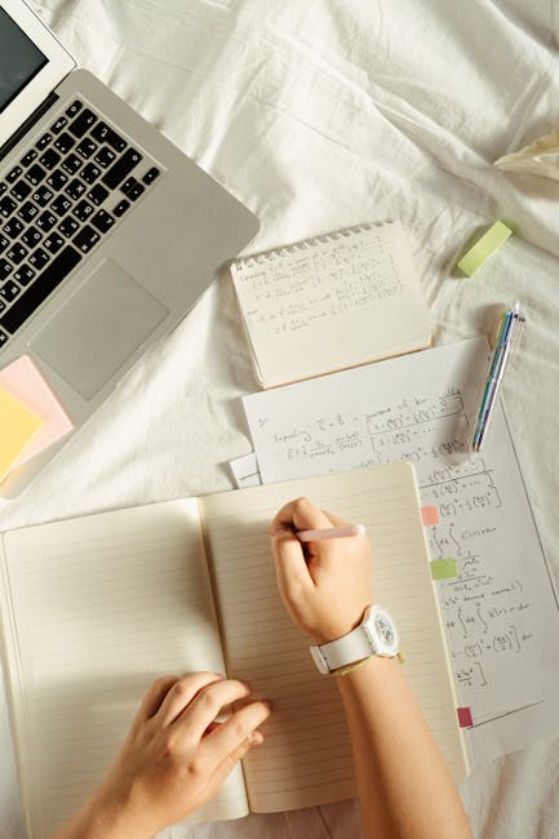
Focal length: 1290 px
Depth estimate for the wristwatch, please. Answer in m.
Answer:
0.961
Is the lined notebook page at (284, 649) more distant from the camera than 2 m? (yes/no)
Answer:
no
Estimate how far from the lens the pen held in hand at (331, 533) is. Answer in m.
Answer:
0.954
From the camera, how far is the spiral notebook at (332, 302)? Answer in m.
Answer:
1.067
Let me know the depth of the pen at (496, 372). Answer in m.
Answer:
1.036
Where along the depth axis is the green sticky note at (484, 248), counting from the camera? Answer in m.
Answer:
1.053
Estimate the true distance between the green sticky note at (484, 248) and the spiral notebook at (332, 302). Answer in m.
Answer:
0.132
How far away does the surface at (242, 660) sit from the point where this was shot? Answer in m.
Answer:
1.018
